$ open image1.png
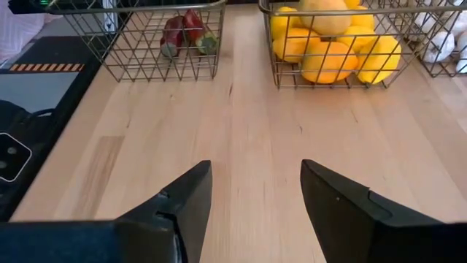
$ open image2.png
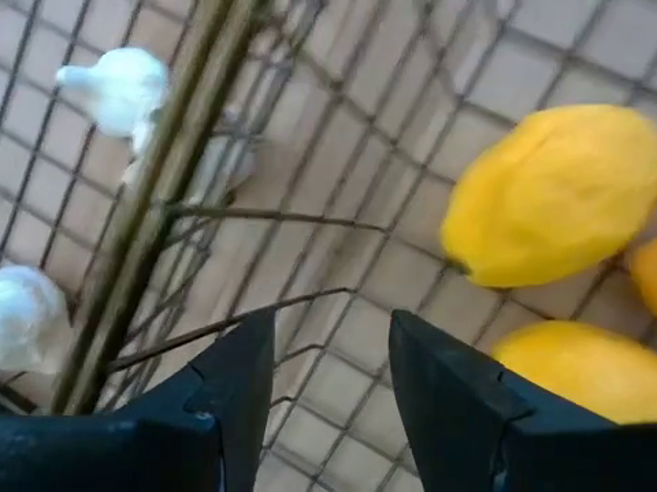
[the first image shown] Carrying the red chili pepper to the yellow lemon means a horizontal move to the right in the frame.
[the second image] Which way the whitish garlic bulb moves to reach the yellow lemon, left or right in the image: right.
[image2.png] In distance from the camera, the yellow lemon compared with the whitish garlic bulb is closer.
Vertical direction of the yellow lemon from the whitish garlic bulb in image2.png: up
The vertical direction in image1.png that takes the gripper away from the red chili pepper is down.
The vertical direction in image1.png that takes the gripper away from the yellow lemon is down.
